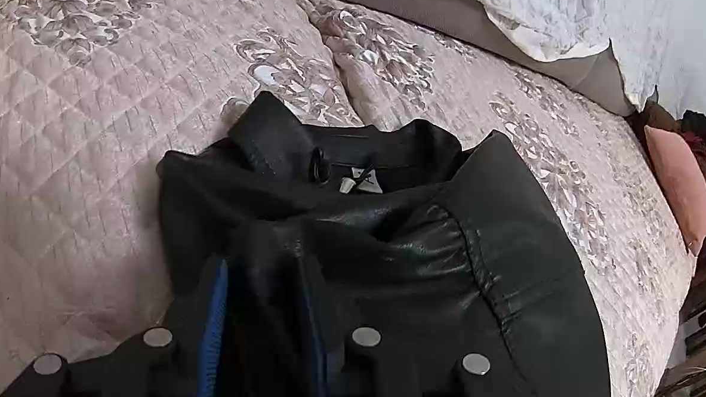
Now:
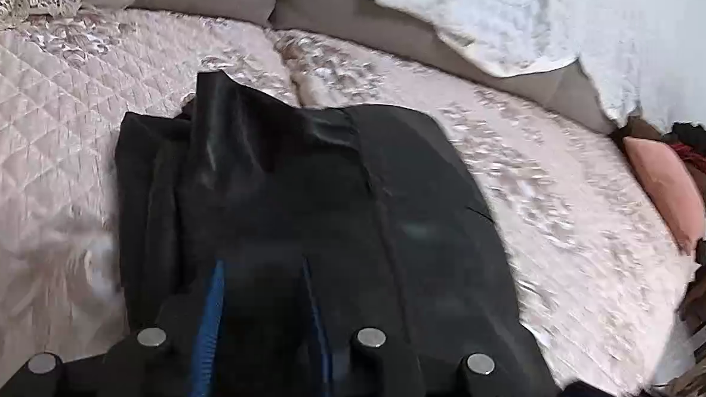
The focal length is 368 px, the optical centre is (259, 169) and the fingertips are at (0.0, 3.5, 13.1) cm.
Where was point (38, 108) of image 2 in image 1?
[36, 135]
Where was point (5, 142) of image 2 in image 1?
out of view
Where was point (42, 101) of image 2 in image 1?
[40, 122]
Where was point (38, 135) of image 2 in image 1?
[41, 180]
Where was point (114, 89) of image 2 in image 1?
[132, 97]
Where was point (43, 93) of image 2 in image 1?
[41, 109]
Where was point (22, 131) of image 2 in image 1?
[19, 172]
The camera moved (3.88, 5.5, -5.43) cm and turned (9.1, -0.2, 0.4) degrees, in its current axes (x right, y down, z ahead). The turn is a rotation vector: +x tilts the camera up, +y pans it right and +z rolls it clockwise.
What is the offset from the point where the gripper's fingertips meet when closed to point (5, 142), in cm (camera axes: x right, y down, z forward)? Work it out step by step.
Same point in image 1: out of view, so can't triangulate
Estimated depth: about 20.2 cm
Right of the camera: about -16.9 cm
Down from the camera: about -1.8 cm
From the fingertips = (right, down, depth) - fingertips = (-16.9, -1.8, 20.2) - (0.0, 3.5, 13.1) = (-16.9, -5.3, 7.1) cm
Between the fingers? no
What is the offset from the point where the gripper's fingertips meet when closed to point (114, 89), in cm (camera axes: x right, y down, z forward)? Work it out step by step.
Same point in image 1: (132, 97)
Lens distortion: small
Without the rotation = (132, 97) rotated by (-9.1, 0.2, -0.4) degrees = (135, 157)
Disparity in y = 157 - 89 = 68 px
Pixels from centre = 157 - 169 = -12 px
Depth = (focal length * move down - pixels from centre * move ahead) / disparity = (368 * 5.5 - (-12) * (-5.43)) / 68 = (2024 - 65.16) / 68 = 1958.84 / 68 = 28.8 cm
Right of the camera: about -12.2 cm
Down from the camera: about -6.7 cm
From the fingertips = (right, down, depth) - fingertips = (-12.2, -6.7, 28.8) - (0.0, 3.5, 13.1) = (-12.2, -10.2, 15.7) cm
Between the fingers? no
